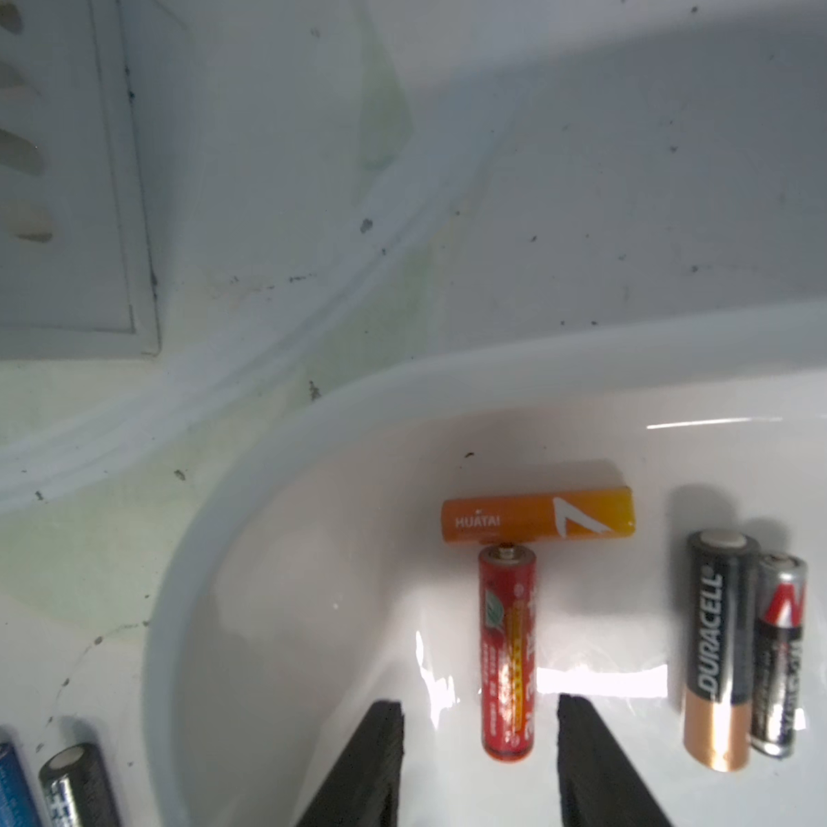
| the red battery at <504, 561> size along longest axis | 5.1 centimeters. |
| the red battery at <504, 561> width, estimated | 1.3 centimeters. |
| spatial distance the black battery at <73, 777> to the orange battery at <564, 515> | 17.5 centimeters. |
| the red battery at <504, 561> observed depth | 10.9 centimeters. |
| the black battery at <73, 777> or the orange battery at <564, 515> farther away | The black battery. |
